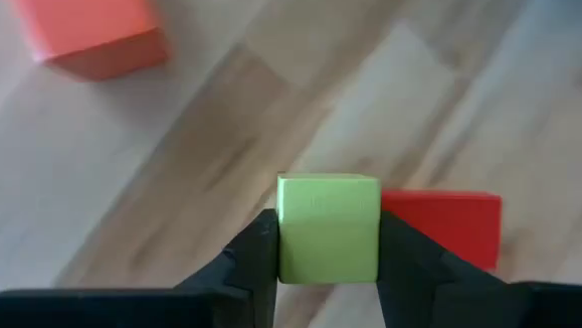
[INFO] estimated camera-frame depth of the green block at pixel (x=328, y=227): 88 millimetres
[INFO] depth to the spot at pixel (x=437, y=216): 119 millimetres
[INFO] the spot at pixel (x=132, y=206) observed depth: 114 millimetres
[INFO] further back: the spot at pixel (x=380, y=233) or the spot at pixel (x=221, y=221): the spot at pixel (x=221, y=221)
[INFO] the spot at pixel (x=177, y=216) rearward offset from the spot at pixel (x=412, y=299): 49 millimetres
